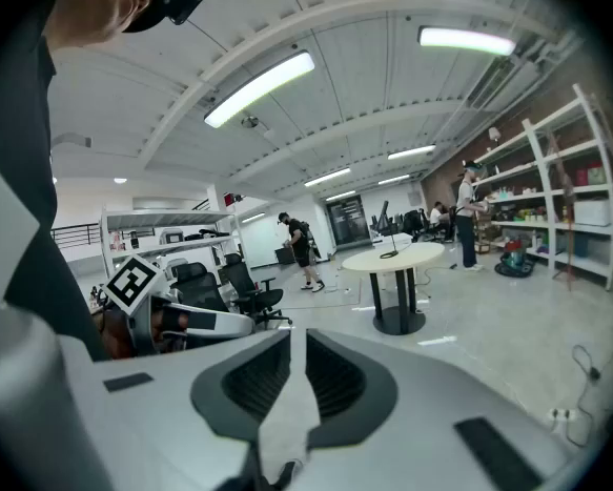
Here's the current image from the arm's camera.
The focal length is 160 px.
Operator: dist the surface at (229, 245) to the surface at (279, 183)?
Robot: around 264 centimeters
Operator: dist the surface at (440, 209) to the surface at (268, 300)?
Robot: around 554 centimeters
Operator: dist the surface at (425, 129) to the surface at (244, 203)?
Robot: around 586 centimeters
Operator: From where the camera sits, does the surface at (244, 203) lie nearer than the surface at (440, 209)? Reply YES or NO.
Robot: NO
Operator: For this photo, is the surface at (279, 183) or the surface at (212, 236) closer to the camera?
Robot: the surface at (212, 236)
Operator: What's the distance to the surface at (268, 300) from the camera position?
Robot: around 197 centimeters
